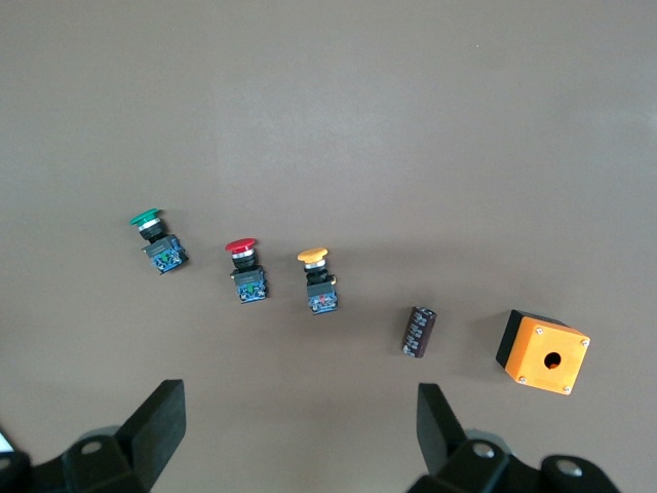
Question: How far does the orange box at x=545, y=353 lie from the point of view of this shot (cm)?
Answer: 48 cm

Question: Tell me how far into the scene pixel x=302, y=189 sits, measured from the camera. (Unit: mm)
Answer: 510 mm

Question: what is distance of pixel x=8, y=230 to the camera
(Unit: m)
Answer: 0.52 m

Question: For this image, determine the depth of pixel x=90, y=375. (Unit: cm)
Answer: 55 cm

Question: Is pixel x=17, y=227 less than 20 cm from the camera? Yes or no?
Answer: no

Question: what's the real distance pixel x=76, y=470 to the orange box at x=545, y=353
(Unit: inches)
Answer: 20 in

